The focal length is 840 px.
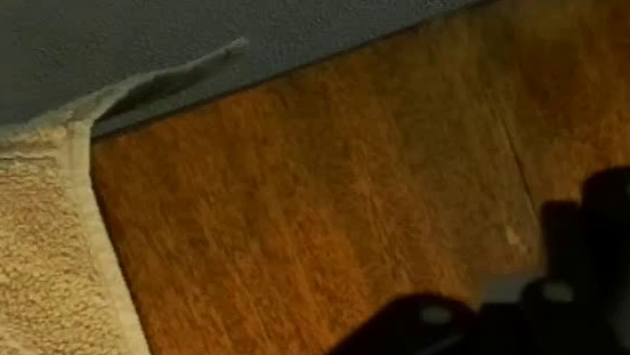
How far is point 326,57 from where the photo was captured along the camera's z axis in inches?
10.24

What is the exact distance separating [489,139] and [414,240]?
1.62 inches

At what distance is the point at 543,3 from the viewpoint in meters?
0.232

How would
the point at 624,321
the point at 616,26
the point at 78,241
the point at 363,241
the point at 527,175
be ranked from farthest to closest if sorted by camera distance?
1. the point at 78,241
2. the point at 363,241
3. the point at 527,175
4. the point at 616,26
5. the point at 624,321

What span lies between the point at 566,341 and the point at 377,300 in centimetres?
17.2

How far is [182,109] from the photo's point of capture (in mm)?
280

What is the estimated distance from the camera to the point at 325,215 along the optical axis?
27.3 cm

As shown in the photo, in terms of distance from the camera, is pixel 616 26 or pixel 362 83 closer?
pixel 616 26

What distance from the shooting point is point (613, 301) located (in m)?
0.152

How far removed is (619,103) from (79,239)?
0.180 metres

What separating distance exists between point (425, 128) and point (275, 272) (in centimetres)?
7.1

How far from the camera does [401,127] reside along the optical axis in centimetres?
25.6

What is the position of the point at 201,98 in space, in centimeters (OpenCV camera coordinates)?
(-3.5, -2.5, 27.9)

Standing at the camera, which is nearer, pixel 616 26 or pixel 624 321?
pixel 624 321

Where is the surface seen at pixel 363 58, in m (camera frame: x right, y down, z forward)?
(0.015, -0.036, 0.254)

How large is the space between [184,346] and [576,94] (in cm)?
16.0

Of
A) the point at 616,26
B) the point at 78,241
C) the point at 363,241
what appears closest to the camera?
the point at 616,26

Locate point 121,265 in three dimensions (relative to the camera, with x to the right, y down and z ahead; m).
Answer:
(-0.063, 0.029, 0.301)

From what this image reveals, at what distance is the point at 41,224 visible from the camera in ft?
0.978

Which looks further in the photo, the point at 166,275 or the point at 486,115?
the point at 166,275

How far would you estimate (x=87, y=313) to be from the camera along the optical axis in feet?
0.990

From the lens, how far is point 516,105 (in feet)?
0.797

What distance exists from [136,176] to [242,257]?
0.140ft
